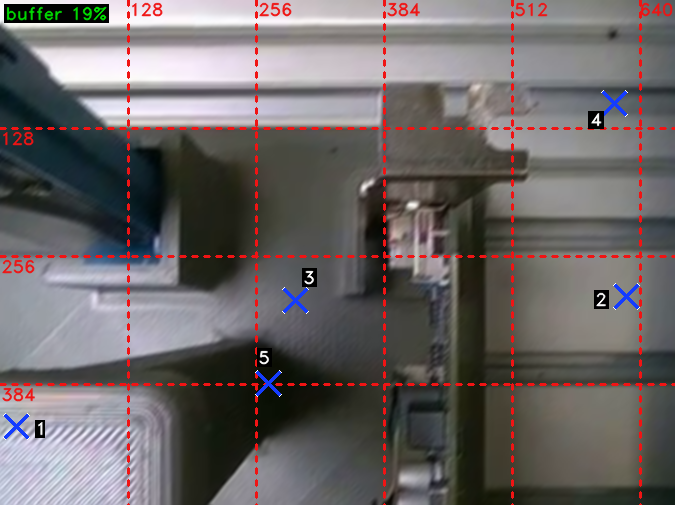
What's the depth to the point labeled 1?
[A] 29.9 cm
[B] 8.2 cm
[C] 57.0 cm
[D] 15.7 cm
[B] 8.2 cm

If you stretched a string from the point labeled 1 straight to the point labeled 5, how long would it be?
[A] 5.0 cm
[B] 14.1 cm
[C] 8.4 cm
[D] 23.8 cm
[B] 14.1 cm

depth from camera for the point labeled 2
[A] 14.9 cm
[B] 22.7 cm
[B] 22.7 cm

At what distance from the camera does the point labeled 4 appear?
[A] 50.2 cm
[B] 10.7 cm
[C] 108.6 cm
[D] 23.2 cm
[D] 23.2 cm

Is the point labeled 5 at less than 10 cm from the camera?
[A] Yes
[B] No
[B] No

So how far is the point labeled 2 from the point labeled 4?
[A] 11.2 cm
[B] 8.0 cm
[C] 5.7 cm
[C] 5.7 cm

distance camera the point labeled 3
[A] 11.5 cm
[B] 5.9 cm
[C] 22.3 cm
[C] 22.3 cm

